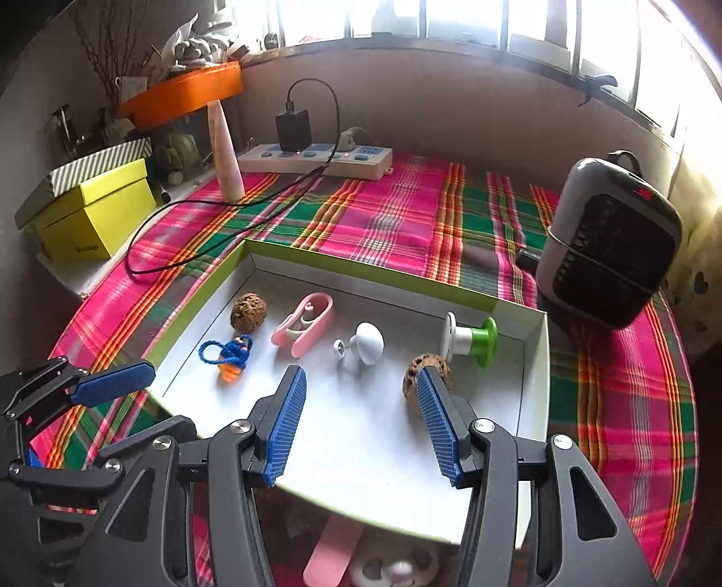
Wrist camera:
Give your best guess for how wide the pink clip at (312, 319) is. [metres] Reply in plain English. The estimated width of the pink clip at (312, 319) is 0.024 m.
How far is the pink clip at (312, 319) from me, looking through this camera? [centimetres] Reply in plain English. From where the picture was taken, the pink clip at (312, 319) is about 19.4 cm away.
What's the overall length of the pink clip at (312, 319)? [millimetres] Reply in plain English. Measured end to end, the pink clip at (312, 319) is approximately 44 mm.
